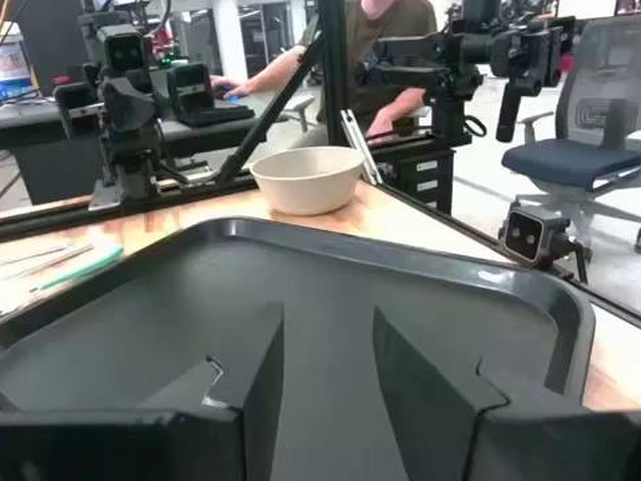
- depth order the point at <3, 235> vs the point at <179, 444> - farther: The point at <3, 235>
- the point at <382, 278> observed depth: 44.1 cm
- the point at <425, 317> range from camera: 37.5 cm
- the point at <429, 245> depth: 50.4 cm
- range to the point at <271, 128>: 83.0 cm
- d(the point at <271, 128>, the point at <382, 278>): 49.0 cm
